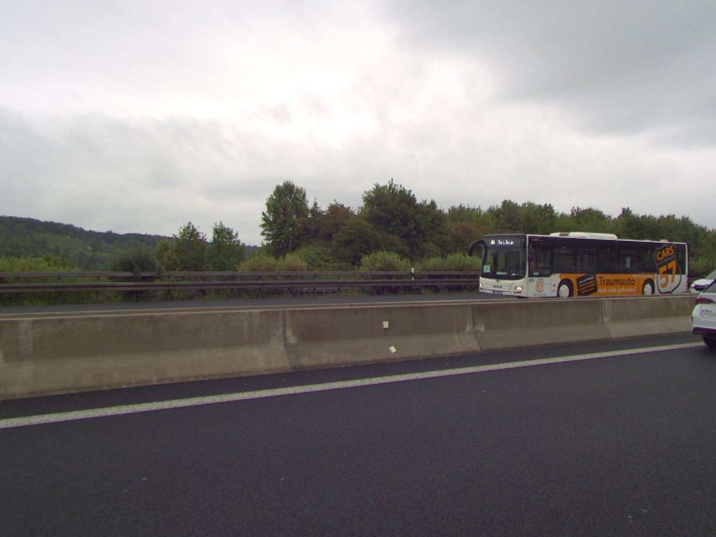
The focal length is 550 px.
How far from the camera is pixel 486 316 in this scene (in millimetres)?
9605

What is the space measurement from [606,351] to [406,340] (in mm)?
3391

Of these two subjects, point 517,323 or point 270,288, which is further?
point 270,288

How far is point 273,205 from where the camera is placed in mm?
60317

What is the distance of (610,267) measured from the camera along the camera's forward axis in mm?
25440

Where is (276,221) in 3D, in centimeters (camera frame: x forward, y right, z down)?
(5939, -896, -498)

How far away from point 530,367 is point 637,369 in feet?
4.84

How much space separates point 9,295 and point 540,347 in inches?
723

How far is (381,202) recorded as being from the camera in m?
58.7

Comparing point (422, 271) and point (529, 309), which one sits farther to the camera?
point (422, 271)

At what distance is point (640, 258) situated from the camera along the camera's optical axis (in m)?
26.6

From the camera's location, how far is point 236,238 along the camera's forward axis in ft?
167

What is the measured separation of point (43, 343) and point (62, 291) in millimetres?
16420

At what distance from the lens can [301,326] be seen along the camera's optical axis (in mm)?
7680

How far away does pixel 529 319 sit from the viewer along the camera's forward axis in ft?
33.7

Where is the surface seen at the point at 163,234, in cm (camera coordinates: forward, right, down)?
(5445, -1975, -336)

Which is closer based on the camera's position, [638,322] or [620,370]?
[620,370]

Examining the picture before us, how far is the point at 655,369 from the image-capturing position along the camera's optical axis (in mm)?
7868

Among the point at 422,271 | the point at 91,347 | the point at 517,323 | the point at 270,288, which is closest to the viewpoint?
the point at 91,347

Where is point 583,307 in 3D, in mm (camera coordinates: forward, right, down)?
(11063, 4460, 750)

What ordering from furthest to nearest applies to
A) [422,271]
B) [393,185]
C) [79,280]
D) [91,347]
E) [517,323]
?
1. [393,185]
2. [422,271]
3. [79,280]
4. [517,323]
5. [91,347]

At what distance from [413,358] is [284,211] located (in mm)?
53200

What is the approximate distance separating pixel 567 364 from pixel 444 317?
1.98 metres
